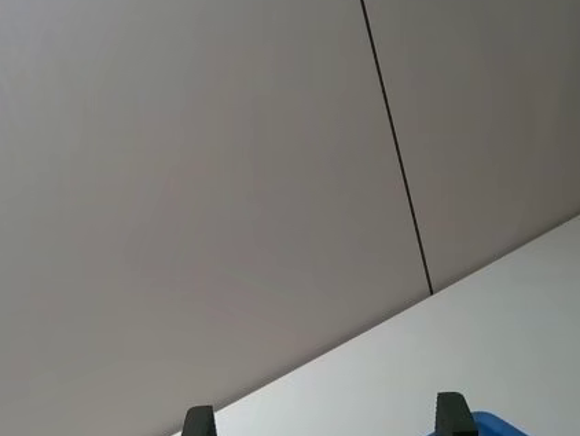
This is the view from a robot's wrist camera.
The estimated depth of point column 371, row 74 from the camera is 57.4 centimetres.
The estimated depth of point column 221, row 356 from the camera is 53.1 centimetres.
The estimated depth of point column 344, row 44 from the camera is 55.7 centimetres.
